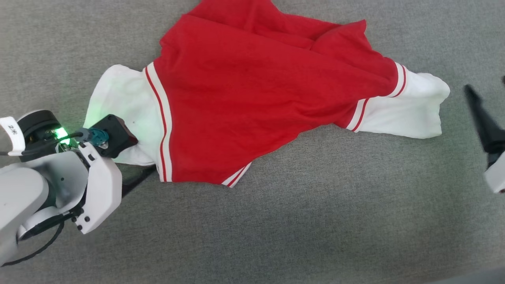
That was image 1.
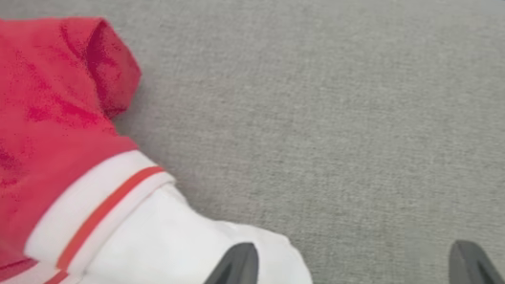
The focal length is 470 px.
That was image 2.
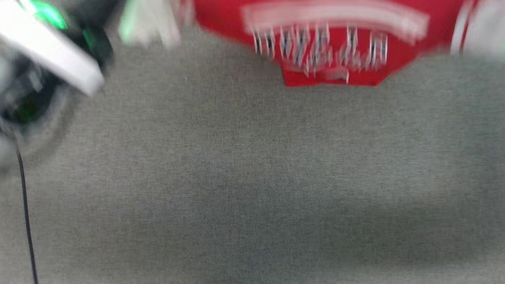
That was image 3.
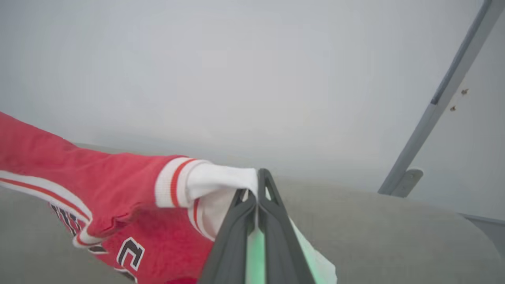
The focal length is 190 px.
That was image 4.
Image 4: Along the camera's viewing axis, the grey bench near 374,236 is 30 centimetres out.
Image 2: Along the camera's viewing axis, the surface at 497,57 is 28 centimetres out.
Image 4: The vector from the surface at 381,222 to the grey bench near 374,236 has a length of 3 centimetres.
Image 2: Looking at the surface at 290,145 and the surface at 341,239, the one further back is the surface at 290,145.
